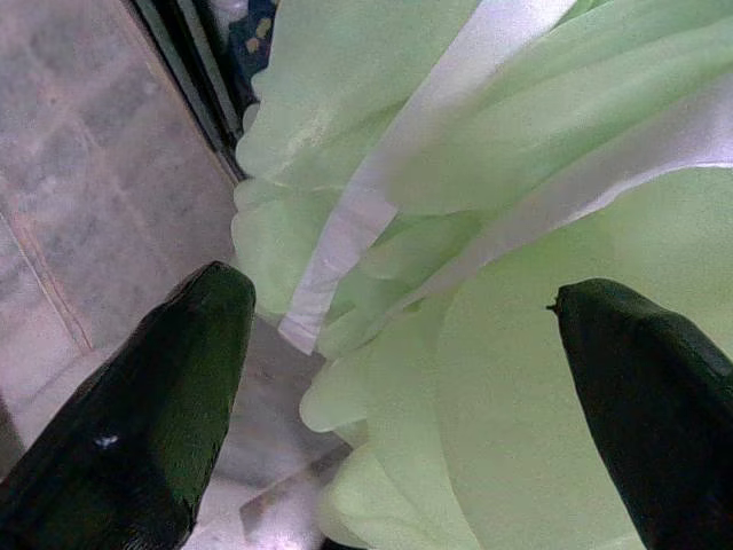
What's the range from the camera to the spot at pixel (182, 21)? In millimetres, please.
433 millimetres

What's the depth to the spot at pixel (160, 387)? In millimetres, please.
62 millimetres

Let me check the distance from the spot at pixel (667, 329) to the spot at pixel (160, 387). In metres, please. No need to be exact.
0.08 metres

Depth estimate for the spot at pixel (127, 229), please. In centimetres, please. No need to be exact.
67 centimetres

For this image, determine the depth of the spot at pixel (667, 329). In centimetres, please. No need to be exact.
7 centimetres

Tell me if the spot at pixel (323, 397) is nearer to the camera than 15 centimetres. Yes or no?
No

